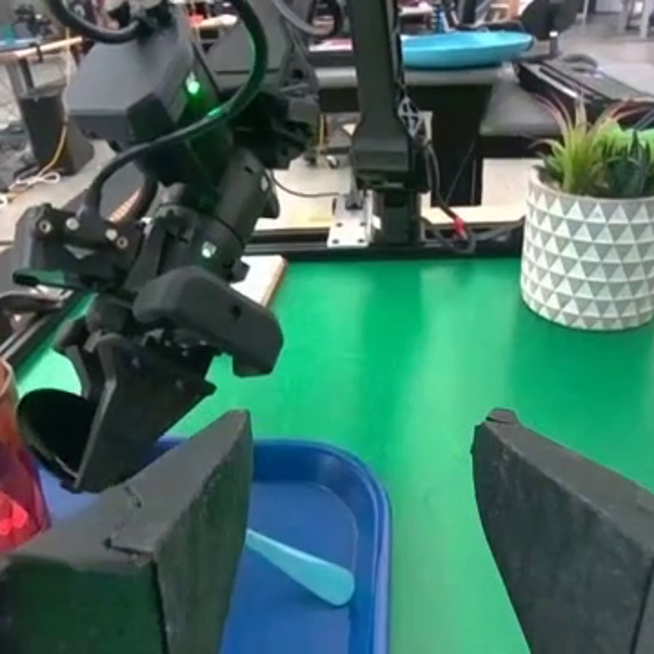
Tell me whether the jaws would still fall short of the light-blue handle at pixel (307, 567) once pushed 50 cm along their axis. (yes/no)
No.
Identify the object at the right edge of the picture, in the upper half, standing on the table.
It is a potted plant with spiky leaves.
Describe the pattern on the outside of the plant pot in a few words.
Rows of grey and white triangles
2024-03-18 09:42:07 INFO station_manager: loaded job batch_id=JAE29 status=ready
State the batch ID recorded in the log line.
The batch ID in the log line is JAE29.
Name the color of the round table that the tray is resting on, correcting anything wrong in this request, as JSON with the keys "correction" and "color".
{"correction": "The surface under the tray has a straight back edge and does not look round.", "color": "green"}
